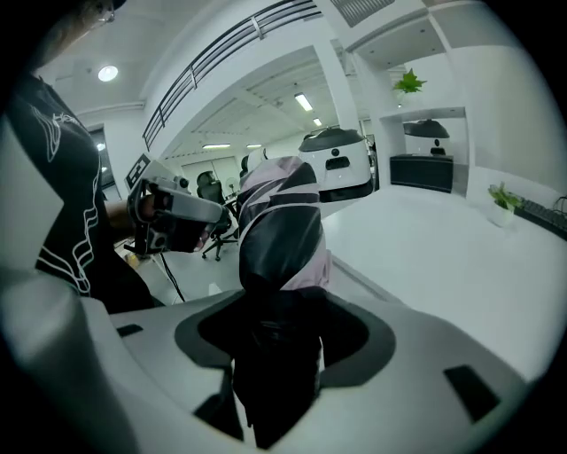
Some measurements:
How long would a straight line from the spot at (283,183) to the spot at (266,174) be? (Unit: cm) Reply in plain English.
Approximately 1.7 cm.
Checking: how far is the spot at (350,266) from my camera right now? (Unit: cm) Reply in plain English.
18.5 cm from the camera.
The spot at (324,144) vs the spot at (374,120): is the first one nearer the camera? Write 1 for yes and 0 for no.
0
